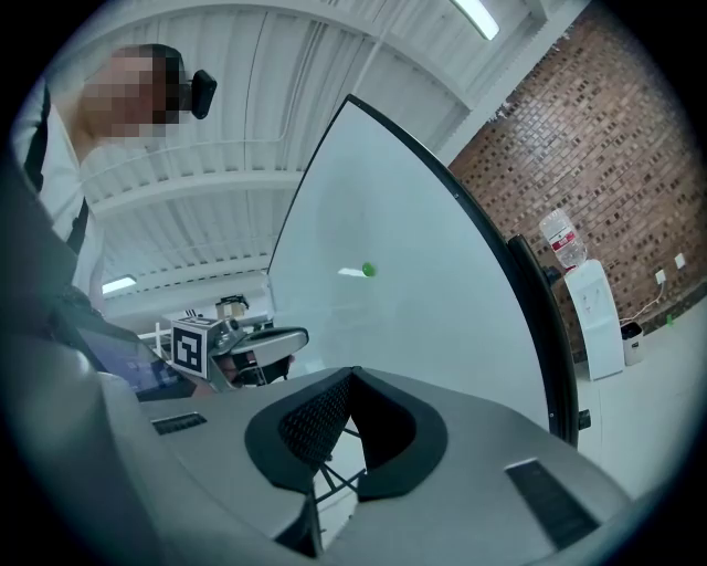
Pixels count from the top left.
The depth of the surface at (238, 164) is 141.7 centimetres.
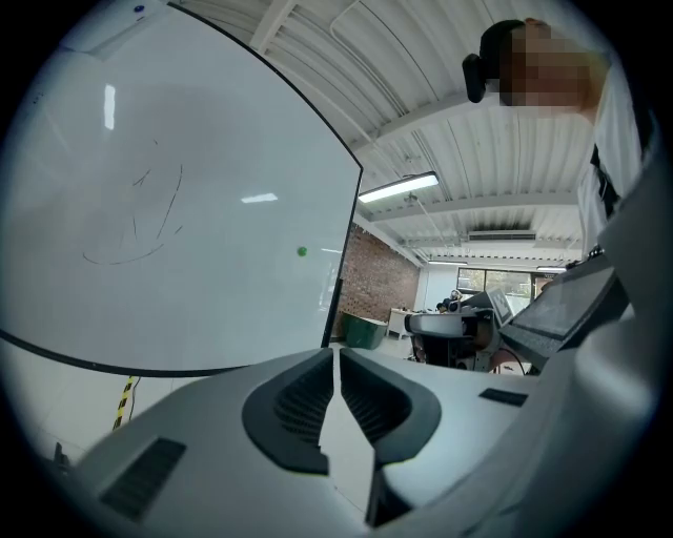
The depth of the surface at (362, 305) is 421.8 centimetres.
